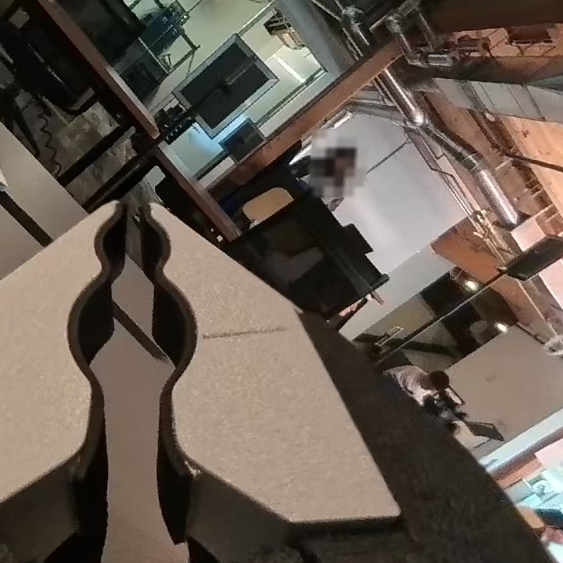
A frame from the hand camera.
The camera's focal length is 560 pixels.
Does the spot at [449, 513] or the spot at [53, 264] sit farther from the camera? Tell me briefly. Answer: It's the spot at [53, 264].
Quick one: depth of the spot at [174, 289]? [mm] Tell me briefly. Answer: Depth: 100 millimeters.
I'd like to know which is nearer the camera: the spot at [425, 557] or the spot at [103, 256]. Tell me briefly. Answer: The spot at [425, 557] is in front.
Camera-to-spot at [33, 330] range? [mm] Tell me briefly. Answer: 85 millimeters or so.
